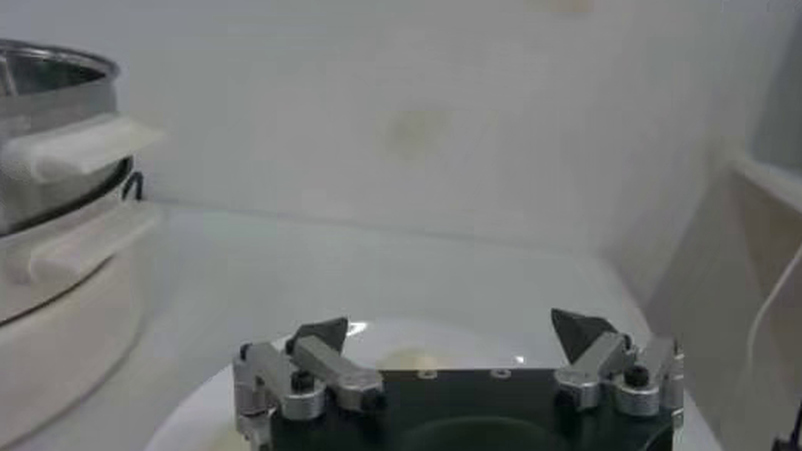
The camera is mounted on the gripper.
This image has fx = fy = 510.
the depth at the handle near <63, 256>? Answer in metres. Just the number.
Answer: 0.307
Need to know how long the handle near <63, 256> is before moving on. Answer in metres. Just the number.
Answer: 0.106
